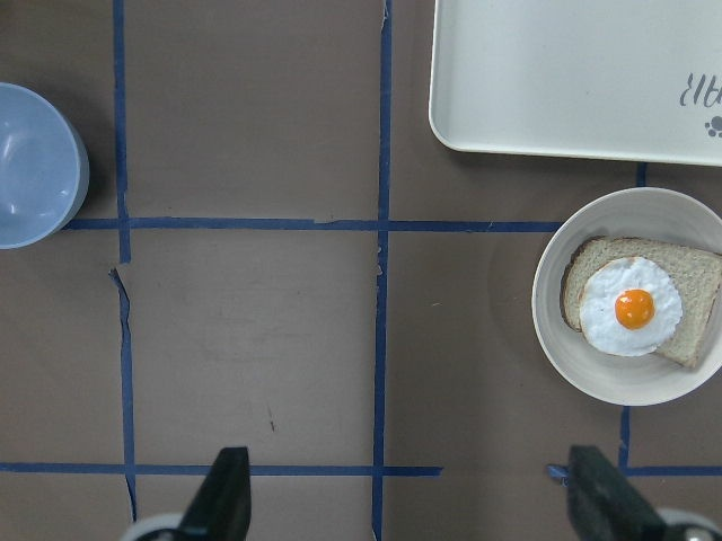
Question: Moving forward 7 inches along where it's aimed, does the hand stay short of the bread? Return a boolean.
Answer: True

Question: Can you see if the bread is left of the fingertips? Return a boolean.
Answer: False

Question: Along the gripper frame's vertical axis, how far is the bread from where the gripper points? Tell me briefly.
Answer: 1.0 inches up in the wrist view.

